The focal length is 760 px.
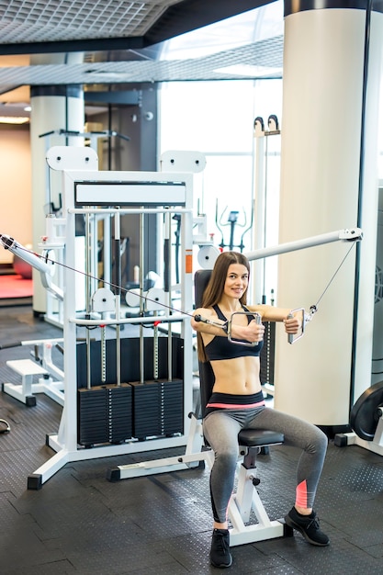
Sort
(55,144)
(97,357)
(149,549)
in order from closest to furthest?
1. (149,549)
2. (97,357)
3. (55,144)

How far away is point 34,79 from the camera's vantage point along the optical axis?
7289 mm

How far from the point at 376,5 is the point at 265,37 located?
115cm

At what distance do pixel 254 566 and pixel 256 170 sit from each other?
2.72 metres

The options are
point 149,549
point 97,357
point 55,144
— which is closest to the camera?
point 149,549

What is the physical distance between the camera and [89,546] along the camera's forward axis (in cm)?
298

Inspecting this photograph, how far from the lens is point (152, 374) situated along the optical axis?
4137 millimetres

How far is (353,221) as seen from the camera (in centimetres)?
420

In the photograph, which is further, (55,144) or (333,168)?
(55,144)

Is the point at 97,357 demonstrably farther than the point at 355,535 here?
Yes

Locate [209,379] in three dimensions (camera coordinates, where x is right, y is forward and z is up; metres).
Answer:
(0.08, 3.12, -0.38)

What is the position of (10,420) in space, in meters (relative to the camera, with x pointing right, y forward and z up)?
(-1.13, 4.73, -0.83)

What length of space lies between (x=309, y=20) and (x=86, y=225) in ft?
5.40

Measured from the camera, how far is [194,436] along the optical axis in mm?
3705

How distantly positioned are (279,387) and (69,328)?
4.32 feet

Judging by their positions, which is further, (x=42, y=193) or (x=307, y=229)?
(x=42, y=193)

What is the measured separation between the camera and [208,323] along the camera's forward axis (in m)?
2.91

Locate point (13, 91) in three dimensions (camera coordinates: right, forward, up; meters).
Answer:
(-1.93, 8.23, 2.12)

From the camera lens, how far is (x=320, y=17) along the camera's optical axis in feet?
13.4

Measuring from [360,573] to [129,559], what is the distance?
2.81ft

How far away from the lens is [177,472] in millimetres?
3828

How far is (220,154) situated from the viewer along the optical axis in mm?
7949

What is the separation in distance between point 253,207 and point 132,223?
4.62 meters
